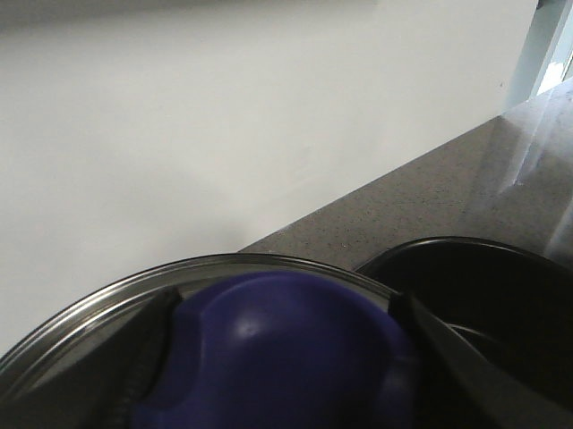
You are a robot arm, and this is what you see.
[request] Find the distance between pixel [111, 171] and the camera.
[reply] About 33.3 cm.
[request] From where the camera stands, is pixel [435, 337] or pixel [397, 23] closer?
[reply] Pixel [435, 337].
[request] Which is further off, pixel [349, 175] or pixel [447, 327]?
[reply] Pixel [349, 175].
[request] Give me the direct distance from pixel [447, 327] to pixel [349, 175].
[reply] About 47.5 cm.
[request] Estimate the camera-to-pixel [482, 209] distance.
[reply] About 56.9 cm.
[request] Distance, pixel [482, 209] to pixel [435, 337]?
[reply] About 52.1 cm.
